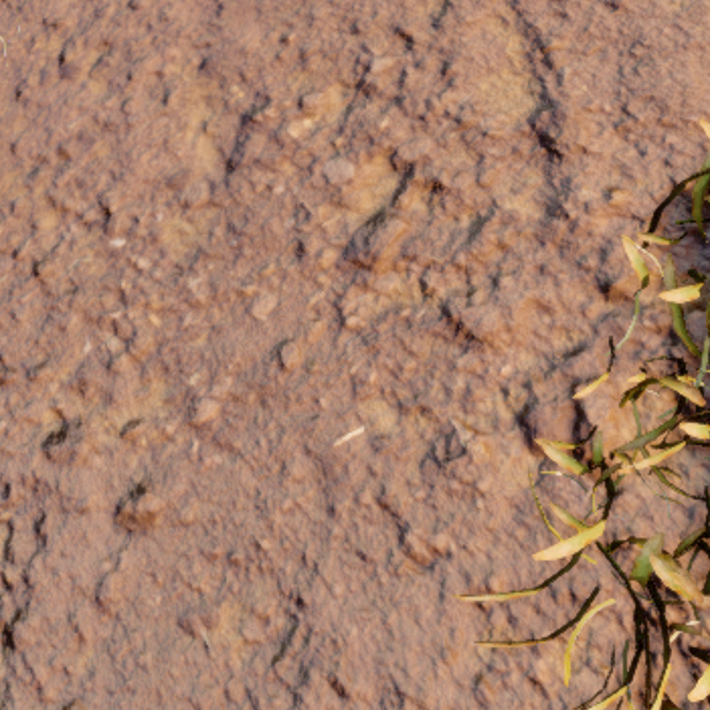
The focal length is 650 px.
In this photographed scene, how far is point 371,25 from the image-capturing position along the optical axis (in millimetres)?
4259

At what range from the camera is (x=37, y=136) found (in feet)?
15.8

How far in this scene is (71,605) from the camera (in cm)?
390

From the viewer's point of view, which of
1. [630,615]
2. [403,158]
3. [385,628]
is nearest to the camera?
[630,615]

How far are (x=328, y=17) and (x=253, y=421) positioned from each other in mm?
2904

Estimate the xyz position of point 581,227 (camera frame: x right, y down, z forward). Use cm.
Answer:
(126, -72, 355)

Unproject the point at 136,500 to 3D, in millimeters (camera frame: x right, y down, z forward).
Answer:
(-1259, 804, 3882)

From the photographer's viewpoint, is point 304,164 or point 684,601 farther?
point 304,164

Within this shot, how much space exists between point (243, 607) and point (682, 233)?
3.02 meters

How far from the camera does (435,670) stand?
328cm

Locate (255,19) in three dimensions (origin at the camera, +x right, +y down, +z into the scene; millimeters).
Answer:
(-755, -2547, 4555)

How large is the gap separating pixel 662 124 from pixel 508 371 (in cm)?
168

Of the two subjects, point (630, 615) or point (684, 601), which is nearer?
point (684, 601)

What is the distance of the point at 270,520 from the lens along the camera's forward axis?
3.64 meters

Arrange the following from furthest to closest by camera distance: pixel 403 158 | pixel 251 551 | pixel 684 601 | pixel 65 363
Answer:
1. pixel 65 363
2. pixel 403 158
3. pixel 251 551
4. pixel 684 601

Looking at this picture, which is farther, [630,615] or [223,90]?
[223,90]

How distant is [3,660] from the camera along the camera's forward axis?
3992 mm

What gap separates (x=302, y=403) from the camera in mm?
3738

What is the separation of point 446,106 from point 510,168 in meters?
0.63

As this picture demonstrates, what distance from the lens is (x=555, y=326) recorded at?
3.47 metres

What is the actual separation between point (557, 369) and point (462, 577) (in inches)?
44.2

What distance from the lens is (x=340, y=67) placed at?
13.9ft

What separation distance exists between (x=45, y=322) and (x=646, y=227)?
3.79 metres
